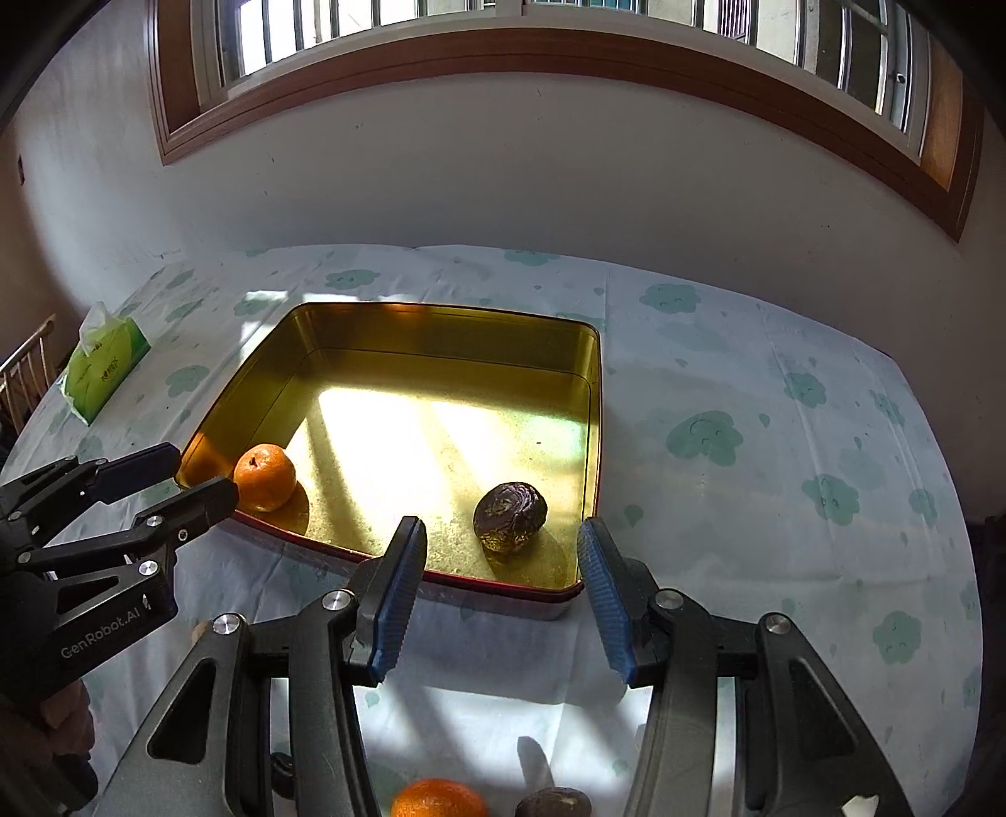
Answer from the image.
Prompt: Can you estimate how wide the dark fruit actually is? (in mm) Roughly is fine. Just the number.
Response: 38

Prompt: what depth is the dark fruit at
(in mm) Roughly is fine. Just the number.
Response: 183

